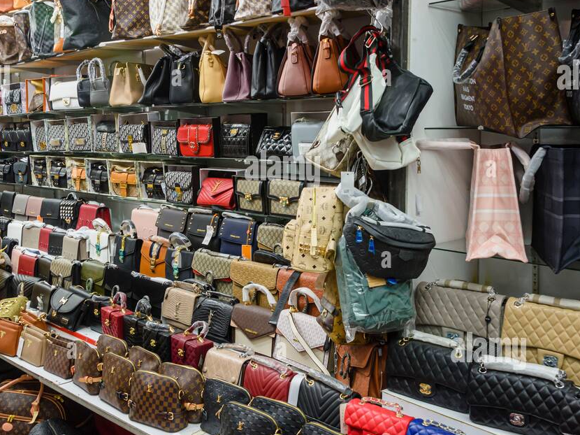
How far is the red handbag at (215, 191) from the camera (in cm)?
399.2
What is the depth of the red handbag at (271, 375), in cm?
277.7
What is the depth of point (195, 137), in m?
4.043
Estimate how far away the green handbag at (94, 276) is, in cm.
439.5
